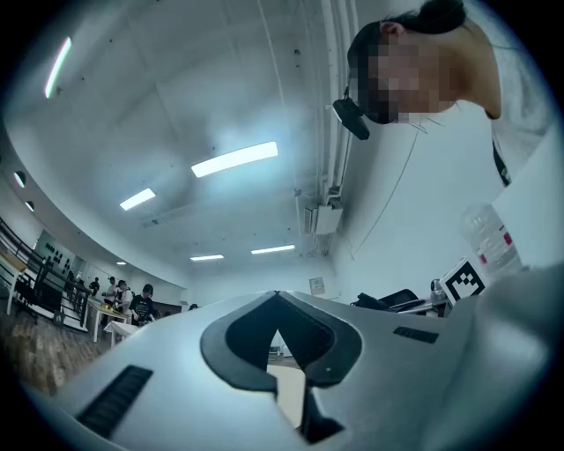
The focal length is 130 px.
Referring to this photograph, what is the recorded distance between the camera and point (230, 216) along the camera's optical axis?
3.29m

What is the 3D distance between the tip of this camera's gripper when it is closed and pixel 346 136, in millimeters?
1867

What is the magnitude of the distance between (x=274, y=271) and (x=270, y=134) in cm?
412.3

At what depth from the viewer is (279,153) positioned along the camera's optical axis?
2.27 metres

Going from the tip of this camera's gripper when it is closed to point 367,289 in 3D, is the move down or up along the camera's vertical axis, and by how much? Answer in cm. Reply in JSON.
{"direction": "down", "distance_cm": 124.2}

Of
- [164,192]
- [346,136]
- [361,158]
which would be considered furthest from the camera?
[164,192]

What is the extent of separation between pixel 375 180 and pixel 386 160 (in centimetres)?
35.7

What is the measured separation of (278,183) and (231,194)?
3.395 ft

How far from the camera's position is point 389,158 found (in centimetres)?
124.2

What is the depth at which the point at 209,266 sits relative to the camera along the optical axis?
195.57 inches

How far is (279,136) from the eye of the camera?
2.02m

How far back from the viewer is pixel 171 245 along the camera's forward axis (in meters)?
4.01

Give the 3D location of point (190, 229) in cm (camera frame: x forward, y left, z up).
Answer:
(353.8, 263.5, -14.6)

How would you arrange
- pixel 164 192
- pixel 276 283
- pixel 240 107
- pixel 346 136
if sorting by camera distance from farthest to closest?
pixel 276 283
pixel 164 192
pixel 240 107
pixel 346 136

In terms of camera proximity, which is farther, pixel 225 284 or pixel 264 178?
pixel 225 284

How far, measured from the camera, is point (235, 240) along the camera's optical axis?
4.11 m

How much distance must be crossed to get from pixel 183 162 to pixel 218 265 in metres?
4.06

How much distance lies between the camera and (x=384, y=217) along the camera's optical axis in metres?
1.57

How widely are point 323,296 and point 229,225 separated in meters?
3.67

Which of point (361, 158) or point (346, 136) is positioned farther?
point (361, 158)

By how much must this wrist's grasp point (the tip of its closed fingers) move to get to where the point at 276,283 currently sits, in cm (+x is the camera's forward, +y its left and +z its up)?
(423.2, 10.6, -197.0)

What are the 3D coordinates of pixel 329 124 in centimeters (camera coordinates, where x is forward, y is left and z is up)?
(168.7, -77.0, 154.4)

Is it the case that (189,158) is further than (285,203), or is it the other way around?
(285,203)

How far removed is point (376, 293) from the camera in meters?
1.88

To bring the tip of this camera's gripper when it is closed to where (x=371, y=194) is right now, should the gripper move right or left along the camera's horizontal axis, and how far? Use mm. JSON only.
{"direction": "right", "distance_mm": 1437}

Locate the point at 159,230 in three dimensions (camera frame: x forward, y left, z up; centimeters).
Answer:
(337.9, 378.3, -18.4)

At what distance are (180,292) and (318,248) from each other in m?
5.89
